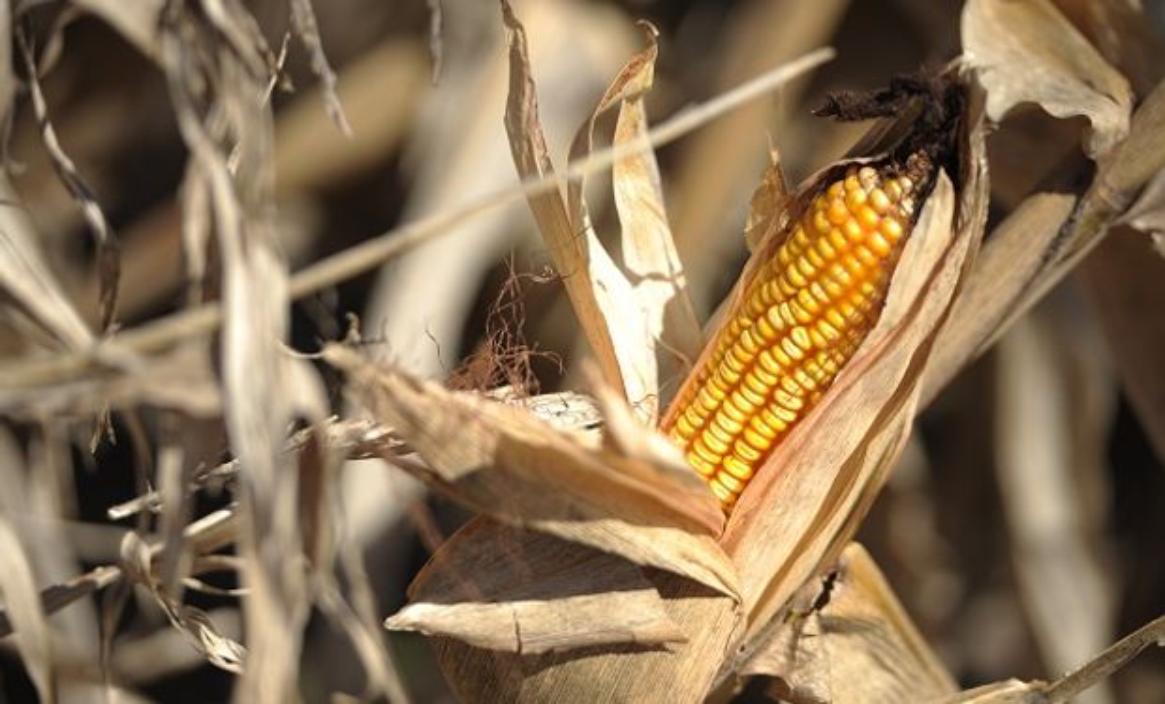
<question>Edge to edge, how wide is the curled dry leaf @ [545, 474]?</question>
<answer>4.3 cm</answer>
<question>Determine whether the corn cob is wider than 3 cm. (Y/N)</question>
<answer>Y</answer>
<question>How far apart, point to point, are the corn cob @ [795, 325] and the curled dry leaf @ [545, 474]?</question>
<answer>10.9 cm</answer>
